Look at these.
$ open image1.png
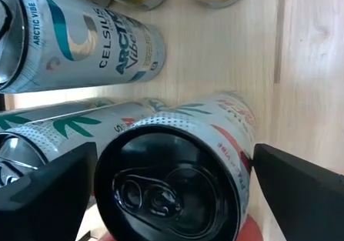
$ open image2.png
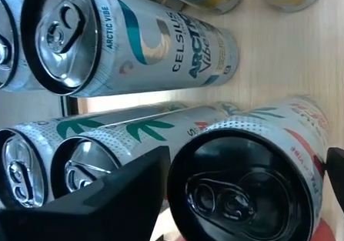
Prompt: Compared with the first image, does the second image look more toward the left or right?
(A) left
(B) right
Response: A

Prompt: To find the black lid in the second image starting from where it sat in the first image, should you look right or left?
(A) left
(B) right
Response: B

